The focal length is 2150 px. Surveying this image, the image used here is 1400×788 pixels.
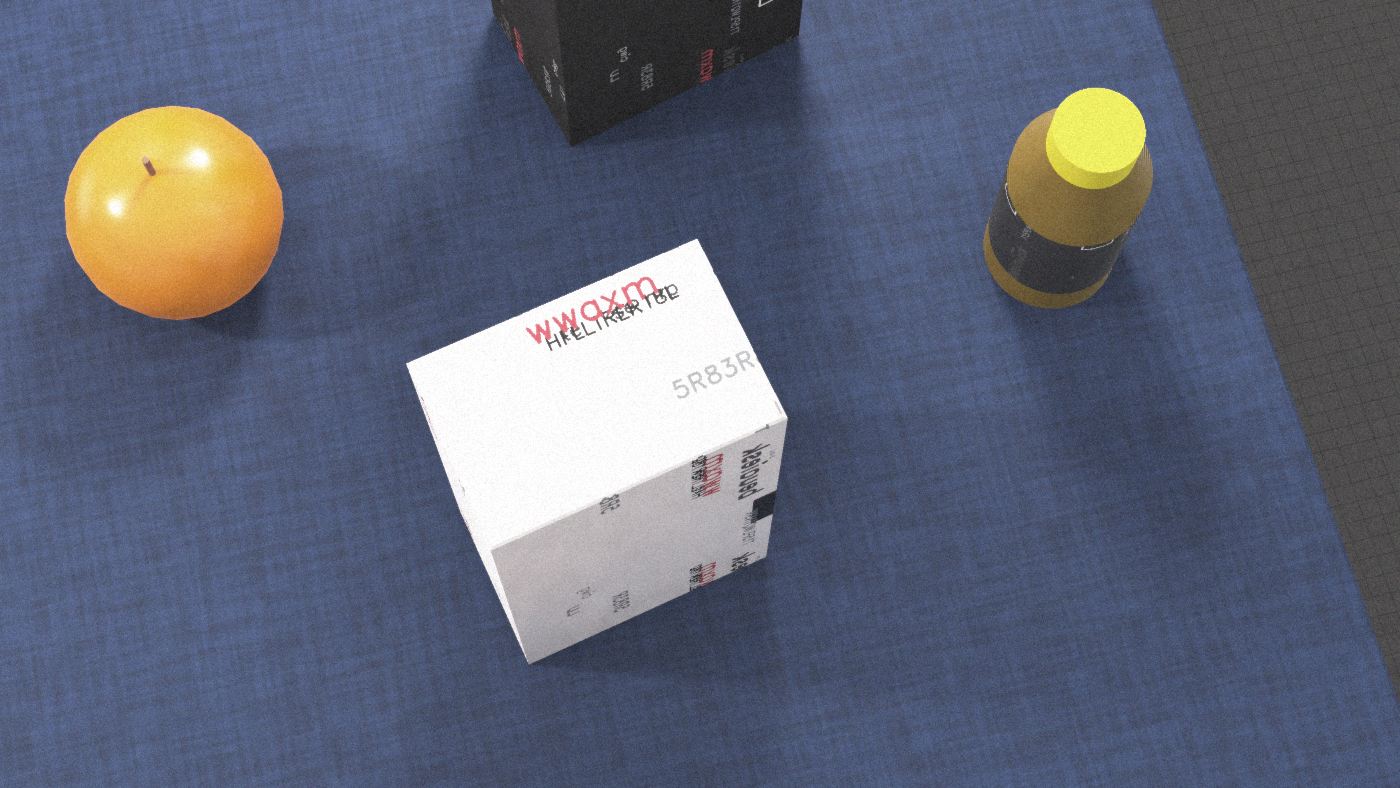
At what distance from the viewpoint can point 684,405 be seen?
1.967 ft

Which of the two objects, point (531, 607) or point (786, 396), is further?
point (786, 396)

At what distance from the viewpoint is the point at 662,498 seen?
61.7 centimetres

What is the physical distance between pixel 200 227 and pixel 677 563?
0.196 meters

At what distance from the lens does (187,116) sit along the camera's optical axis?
2.414 ft

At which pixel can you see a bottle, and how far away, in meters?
(1069,199), 0.706 meters

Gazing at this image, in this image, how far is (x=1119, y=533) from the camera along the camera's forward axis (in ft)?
2.472

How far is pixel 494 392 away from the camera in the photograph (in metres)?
0.600

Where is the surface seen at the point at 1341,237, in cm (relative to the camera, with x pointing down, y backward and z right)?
(-11.9, -162.8, 48.6)

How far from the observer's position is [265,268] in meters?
0.751

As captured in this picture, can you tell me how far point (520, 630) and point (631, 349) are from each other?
12.6cm

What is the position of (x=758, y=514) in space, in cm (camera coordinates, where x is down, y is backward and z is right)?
(3.8, -68.7, 1.9)

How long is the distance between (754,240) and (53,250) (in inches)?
10.06

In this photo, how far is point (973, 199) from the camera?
793 mm

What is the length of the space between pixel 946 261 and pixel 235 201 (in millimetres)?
254

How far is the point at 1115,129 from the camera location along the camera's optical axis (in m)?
0.693

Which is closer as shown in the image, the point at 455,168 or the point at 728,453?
the point at 728,453

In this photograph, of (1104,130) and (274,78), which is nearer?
(1104,130)
